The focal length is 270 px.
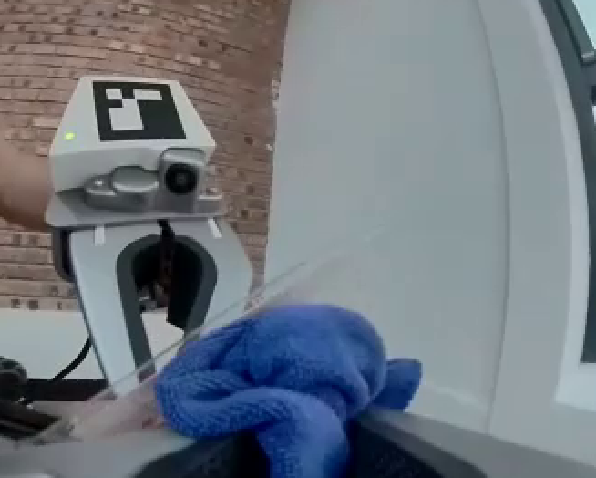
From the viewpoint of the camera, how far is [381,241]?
0.632 m

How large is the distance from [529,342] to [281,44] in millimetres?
1709

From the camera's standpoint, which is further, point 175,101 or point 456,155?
point 456,155

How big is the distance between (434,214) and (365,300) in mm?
271

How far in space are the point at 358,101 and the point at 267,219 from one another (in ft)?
2.296

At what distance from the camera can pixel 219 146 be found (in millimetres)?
1226

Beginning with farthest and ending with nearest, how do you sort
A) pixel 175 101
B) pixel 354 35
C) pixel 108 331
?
1. pixel 354 35
2. pixel 175 101
3. pixel 108 331

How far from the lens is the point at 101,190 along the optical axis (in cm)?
13.0

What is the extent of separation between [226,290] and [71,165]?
106mm

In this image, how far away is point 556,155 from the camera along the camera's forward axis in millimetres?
296

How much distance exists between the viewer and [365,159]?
2.354ft

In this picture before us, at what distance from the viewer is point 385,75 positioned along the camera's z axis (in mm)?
671

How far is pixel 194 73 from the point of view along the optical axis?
1.185 m

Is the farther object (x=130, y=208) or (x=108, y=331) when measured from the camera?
(x=130, y=208)

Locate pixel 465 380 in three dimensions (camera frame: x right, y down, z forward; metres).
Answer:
(0.287, 0.239, 0.385)

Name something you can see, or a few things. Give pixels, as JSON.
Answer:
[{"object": "blue cloth", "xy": [281, 385]}]

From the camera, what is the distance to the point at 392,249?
23.48 inches

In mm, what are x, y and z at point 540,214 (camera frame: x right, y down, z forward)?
(345, -44, 314)
